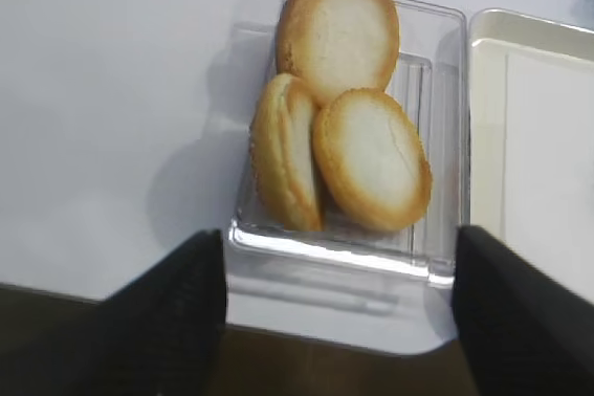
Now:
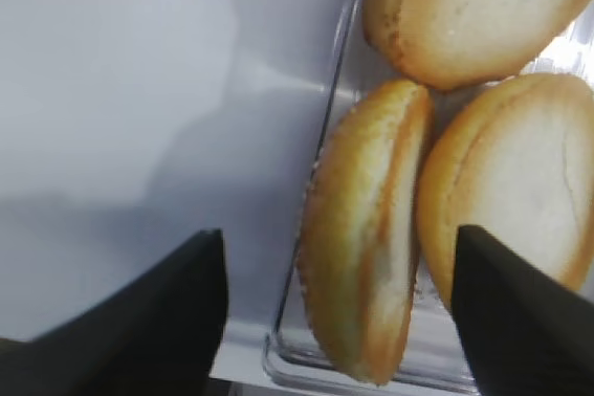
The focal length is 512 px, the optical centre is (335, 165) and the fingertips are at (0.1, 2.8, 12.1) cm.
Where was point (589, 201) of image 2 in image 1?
[417, 167]
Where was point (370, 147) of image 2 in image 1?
[274, 95]
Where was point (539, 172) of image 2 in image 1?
[378, 135]
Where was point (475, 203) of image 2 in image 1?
[341, 131]
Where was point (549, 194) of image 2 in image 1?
[386, 148]
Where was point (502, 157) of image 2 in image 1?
[352, 114]
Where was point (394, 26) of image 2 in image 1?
[290, 60]
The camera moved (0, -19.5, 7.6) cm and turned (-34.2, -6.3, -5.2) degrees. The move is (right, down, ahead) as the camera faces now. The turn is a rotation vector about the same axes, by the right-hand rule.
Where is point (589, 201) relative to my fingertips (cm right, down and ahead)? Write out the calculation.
In image 1: (417, 167)
Lens distortion: small
Corrected for the turn = (417, 167) rotated by (34.2, 6.3, 5.2) degrees = (517, -172)
Shift in y = -172 - 201 = -373 px
Pixels from centre = -172 - 165 = -337 px
Depth = (focal length · move down - pixels from centre · move ahead) / shift = (512 · (-19.5) - (-337) · 7.6) / (-373) = (-9984 - (-2561.2)) / (-373) = -7422.8 / (-373) = 19.9 cm
Right of the camera = (x - centre x) · depth / focal length = (589 - 335) · 19.9 / 512 = 9.9 cm
Down from the camera = (y - centre y) · depth / focal length = (201 - 165) · 19.9 / 512 = 1.4 cm
From the fingertips = (right, down, depth) - fingertips = (9.9, 1.4, 19.9) - (0.1, 2.8, 12.1) = (9.8, -1.4, 7.8) cm
Would the fingertips close on that exact spot? no
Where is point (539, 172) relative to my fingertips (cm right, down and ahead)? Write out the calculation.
In image 1: (378, 135)
Lens distortion: small
Corrected for the turn = (378, 135) rotated by (34.2, 6.3, 5.2) degrees = (476, -224)
Shift in y = -224 - 172 = -396 px
Pixels from centre = -224 - 165 = -389 px
Depth = (focal length · move down - pixels from centre · move ahead) / shift = (512 · (-19.5) - (-389) · 7.6) / (-396) = (-9984 - (-2956.4)) / (-396) = -7027.6 / (-396) = 17.7 cm
Right of the camera = (x - centre x) · depth / focal length = (539 - 335) · 17.7 / 512 = 7.1 cm
Down from the camera = (y - centre y) · depth / focal length = (172 - 165) · 17.7 / 512 = 0.2 cm
From the fingertips = (right, down, depth) - fingertips = (7.1, 0.2, 17.7) - (0.1, 2.8, 12.1) = (7.0, -2.6, 5.6) cm
Would the fingertips close on that exact spot? no
